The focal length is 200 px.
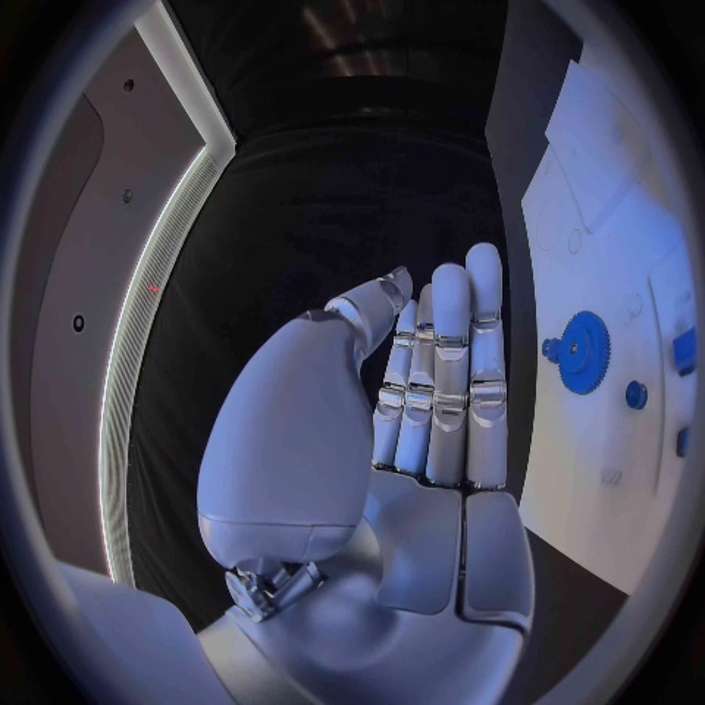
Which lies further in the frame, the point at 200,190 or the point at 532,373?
the point at 200,190

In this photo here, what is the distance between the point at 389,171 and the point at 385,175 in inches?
1.45

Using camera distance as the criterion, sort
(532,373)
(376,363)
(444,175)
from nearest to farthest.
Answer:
(532,373) → (376,363) → (444,175)

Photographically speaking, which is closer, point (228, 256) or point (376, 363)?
point (376, 363)

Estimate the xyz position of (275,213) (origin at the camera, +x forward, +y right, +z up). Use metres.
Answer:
(0.828, -0.386, 0.537)

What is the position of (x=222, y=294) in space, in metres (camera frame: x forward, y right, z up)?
(0.768, -0.596, 0.213)

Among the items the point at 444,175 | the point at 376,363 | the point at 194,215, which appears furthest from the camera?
the point at 194,215

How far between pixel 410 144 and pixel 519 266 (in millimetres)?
975

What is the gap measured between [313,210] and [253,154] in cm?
78.4

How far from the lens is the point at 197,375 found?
70.3 cm

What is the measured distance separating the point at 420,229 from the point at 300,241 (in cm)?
49.3

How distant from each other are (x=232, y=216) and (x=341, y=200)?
0.612m

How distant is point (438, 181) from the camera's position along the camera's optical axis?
77.2 cm

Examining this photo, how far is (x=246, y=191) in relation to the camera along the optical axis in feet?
2.980

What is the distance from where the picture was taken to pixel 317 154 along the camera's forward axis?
894 millimetres

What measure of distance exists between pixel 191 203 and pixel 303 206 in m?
0.839

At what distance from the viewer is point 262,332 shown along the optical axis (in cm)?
70.4

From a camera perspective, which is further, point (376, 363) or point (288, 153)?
point (288, 153)

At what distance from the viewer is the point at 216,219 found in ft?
2.940

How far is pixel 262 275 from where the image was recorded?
2.489 feet

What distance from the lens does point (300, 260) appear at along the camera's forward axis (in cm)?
74.9

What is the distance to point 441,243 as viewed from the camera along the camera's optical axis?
700mm

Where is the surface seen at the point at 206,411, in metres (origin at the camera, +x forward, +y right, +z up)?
(0.668, -0.605, -0.188)
